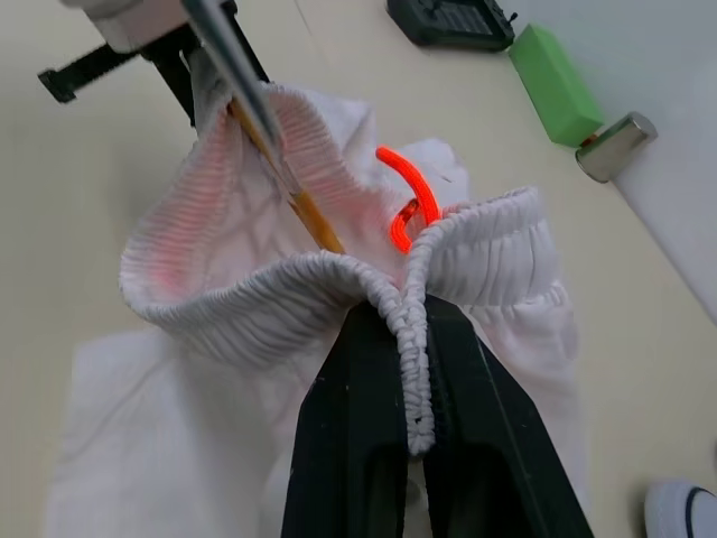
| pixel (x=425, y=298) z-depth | 7.6 centimetres. |
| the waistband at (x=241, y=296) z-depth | 9.2 centimetres. |
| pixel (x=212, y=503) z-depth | 20.9 centimetres. |
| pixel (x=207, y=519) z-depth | 20.6 centimetres. |
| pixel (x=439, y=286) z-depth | 9.6 centimetres. |
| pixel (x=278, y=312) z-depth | 9.3 centimetres. |
